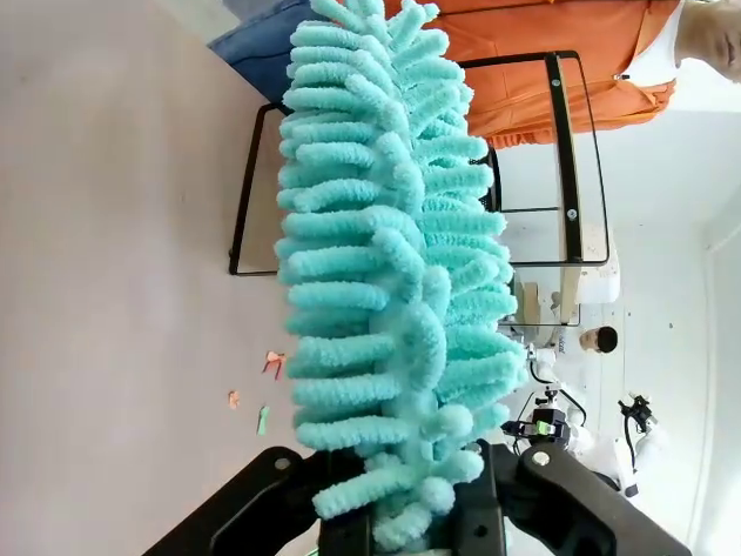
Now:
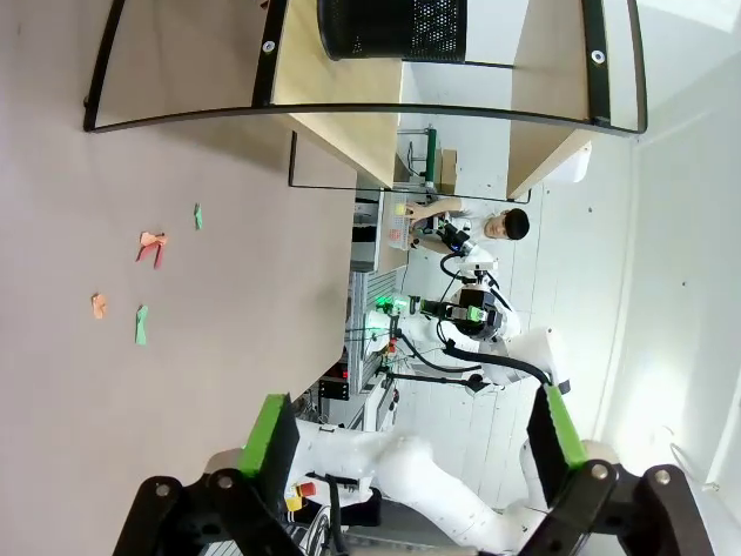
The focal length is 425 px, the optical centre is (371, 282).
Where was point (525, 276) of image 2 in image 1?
[613, 395]
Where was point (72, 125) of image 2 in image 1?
[221, 269]
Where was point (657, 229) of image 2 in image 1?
[736, 327]
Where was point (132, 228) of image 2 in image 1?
[260, 347]
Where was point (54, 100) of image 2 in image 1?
[208, 251]
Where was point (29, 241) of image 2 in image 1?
[190, 348]
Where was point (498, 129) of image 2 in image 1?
hidden
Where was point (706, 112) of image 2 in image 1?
out of view
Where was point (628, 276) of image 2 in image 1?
[714, 380]
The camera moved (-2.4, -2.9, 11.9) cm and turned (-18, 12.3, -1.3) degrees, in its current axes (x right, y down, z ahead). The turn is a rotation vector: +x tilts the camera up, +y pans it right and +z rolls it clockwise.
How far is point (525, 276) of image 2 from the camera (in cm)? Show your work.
Match in image 1: (613, 395)
Lens distortion: too large to triangulate
Depth by eye ≈ 391.4 cm
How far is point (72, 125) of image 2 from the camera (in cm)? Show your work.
Match in image 1: (221, 269)
Lens distortion: too large to triangulate
Depth by eye ≈ 23.5 cm
